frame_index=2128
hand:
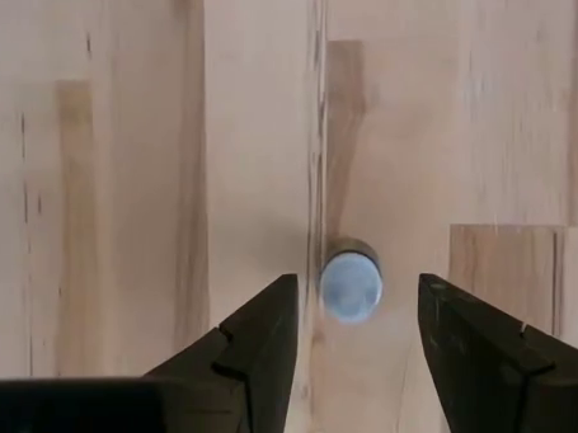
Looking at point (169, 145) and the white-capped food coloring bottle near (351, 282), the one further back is point (169, 145).
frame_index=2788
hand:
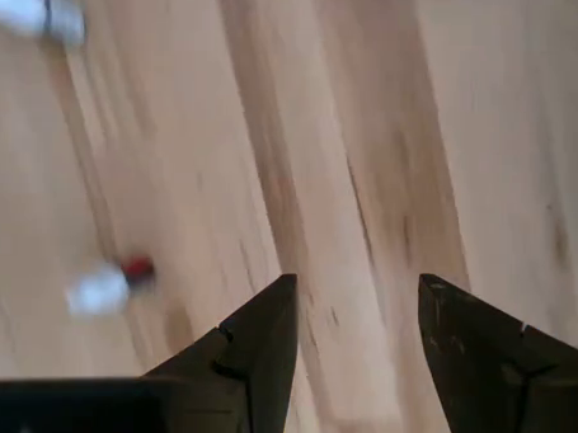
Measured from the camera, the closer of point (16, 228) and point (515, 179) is point (515, 179).
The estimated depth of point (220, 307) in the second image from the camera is 0.222 meters.
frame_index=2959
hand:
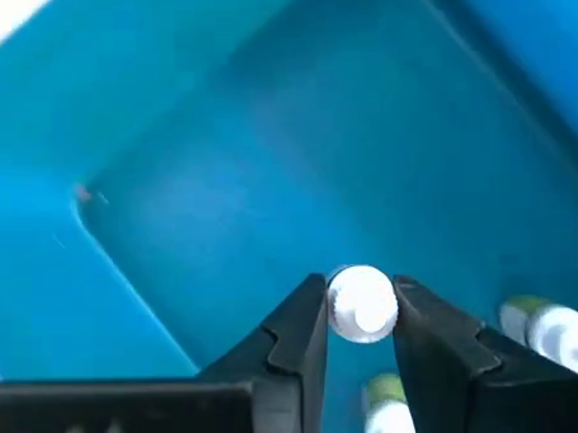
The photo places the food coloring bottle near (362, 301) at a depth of 0.091 meters.
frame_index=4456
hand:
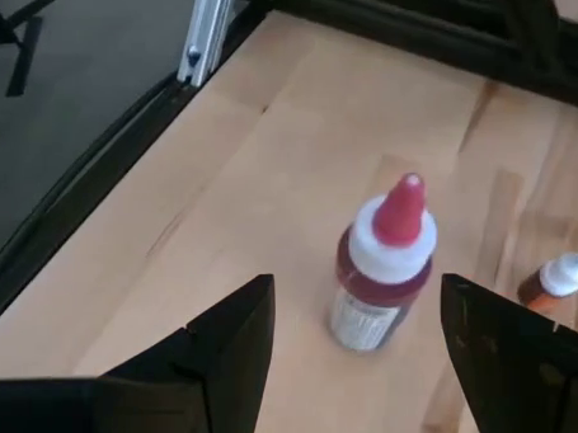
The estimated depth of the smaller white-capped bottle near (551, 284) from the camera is 0.187 meters.
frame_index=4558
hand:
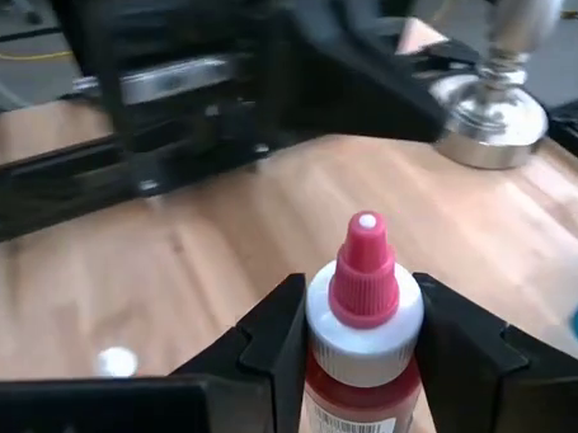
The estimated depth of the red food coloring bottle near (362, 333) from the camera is 0.082 meters.
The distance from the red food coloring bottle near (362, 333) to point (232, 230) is 0.301 meters.
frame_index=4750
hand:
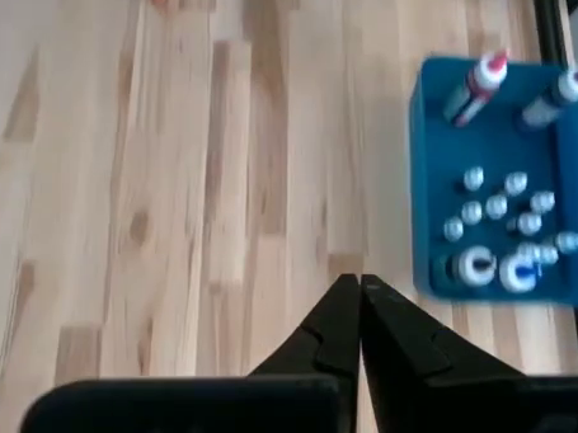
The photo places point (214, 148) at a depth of 0.467 meters.
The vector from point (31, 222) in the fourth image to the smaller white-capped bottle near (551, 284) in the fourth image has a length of 0.289 meters.
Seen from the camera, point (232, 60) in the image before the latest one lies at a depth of 0.174 meters.
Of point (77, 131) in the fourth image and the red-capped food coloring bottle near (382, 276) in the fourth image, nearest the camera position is the red-capped food coloring bottle near (382, 276) in the fourth image.
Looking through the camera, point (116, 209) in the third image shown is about 0.177 meters away.
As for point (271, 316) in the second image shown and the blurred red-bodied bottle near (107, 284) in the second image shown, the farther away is the blurred red-bodied bottle near (107, 284) in the second image shown.
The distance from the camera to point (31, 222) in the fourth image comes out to 0.256 meters.
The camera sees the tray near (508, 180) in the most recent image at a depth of 0.433 meters.
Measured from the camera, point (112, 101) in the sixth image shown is 0.479 meters away.
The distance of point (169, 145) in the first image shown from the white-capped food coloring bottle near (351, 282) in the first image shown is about 0.086 meters.
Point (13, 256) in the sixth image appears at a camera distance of 0.440 meters.
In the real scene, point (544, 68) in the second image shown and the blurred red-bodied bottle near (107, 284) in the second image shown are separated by 0.216 meters, point to point.
